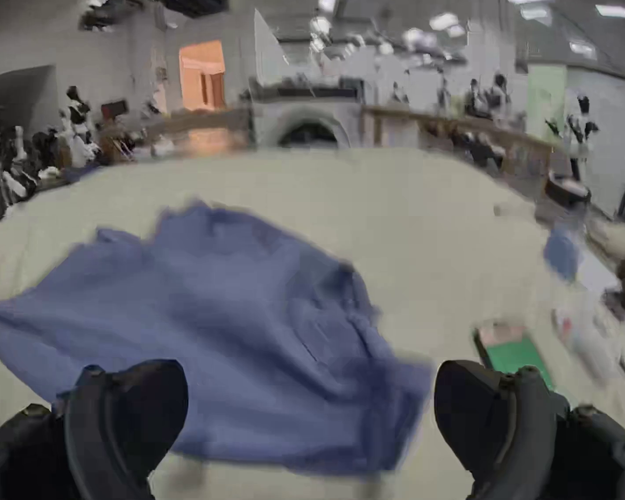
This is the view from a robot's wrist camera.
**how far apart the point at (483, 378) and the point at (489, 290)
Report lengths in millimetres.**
283 mm

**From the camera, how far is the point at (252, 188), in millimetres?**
566 mm

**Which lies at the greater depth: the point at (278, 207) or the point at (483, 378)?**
The point at (278, 207)

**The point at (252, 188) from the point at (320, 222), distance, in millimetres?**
231 mm

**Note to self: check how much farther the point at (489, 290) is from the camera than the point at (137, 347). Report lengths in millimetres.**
83 mm

